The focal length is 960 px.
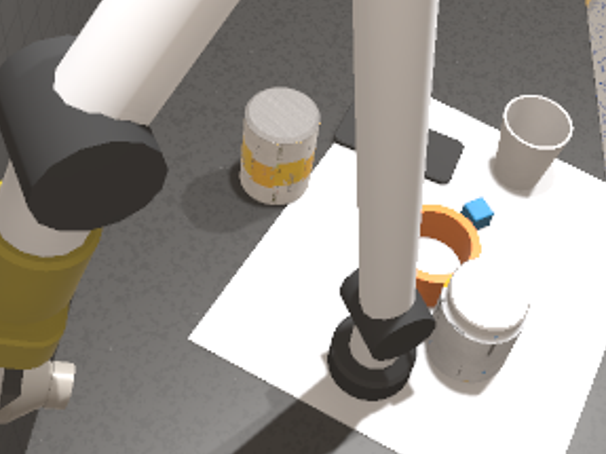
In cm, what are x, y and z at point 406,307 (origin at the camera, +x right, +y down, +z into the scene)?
(8.6, 6.7, 80.8)

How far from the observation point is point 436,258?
3.320 feet

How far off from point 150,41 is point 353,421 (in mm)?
561

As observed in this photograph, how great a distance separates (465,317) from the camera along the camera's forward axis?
2.800ft

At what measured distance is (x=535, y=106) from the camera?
1.05 metres

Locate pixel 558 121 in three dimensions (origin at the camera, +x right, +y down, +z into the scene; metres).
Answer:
(0.282, -0.116, 1.039)

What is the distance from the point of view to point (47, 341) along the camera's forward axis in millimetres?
548

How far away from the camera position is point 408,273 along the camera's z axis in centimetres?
75.7

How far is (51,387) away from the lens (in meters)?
0.65

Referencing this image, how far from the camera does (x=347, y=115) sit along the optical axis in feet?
3.62

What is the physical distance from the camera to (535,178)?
1053mm

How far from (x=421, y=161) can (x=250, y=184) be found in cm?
40.7

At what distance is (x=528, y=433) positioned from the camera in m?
0.91

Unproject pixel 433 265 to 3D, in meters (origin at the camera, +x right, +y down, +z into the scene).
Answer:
(0.137, 0.040, 1.007)
